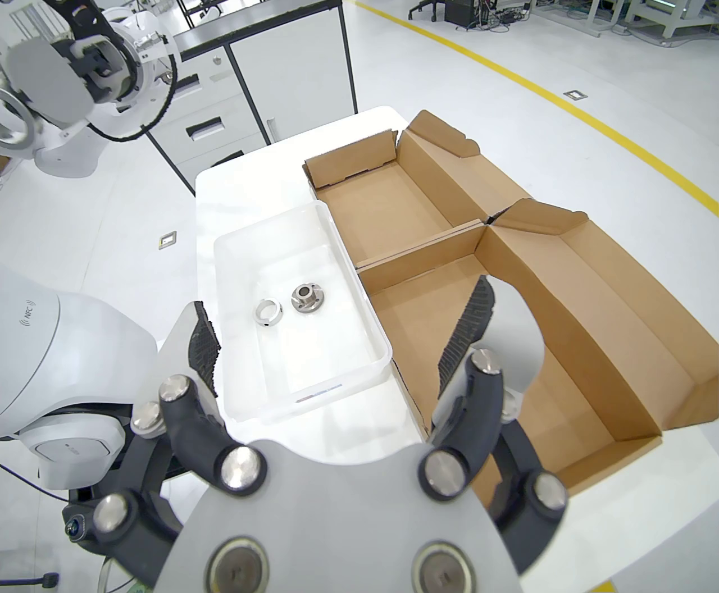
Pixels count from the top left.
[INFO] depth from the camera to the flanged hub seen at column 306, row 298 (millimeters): 438
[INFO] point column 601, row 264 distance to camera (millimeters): 437
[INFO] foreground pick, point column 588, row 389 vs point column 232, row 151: point column 588, row 389
